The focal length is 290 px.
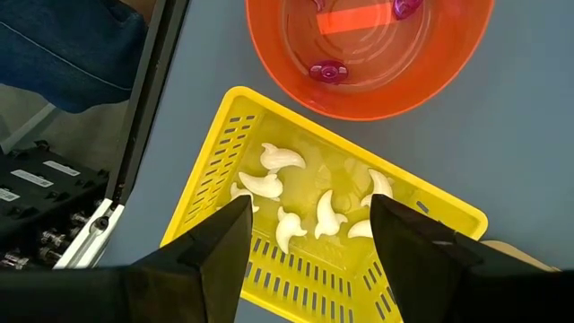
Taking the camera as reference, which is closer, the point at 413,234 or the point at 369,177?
the point at 413,234

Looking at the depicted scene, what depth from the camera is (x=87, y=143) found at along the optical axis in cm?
95.3

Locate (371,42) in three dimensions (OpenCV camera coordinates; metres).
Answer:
(0.054, -0.075, 0.183)

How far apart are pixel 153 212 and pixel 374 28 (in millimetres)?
208

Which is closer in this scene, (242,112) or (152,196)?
(242,112)

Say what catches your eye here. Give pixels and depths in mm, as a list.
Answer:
- yellow tray (229, 126): 159 mm

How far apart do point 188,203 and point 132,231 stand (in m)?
0.108

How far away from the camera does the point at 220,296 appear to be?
0.067 meters

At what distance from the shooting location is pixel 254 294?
17.7 centimetres

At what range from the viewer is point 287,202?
0.707ft

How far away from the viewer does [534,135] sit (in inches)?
7.48

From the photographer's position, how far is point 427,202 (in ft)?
0.615

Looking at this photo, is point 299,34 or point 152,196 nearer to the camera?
point 299,34

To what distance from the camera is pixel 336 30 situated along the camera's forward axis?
18.3 centimetres

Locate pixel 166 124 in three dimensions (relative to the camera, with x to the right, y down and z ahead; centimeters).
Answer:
(-8.7, -2.7, 21.1)

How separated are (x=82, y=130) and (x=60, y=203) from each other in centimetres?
74.2

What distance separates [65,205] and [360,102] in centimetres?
35.8

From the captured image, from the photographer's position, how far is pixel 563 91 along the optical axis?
0.182m
